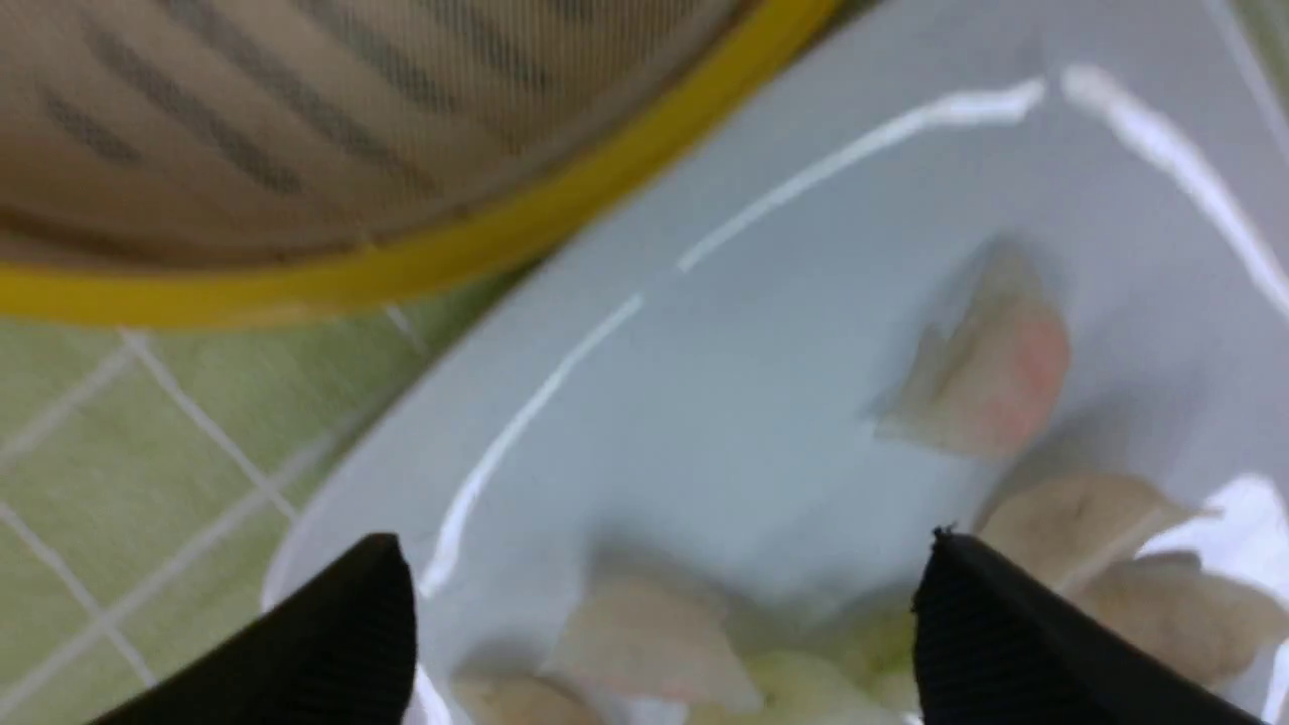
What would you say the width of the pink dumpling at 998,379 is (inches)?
1.3 in
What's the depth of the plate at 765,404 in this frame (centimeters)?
19.4 cm or so.
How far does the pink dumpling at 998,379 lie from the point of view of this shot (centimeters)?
Somewhere near 20.0 cm.
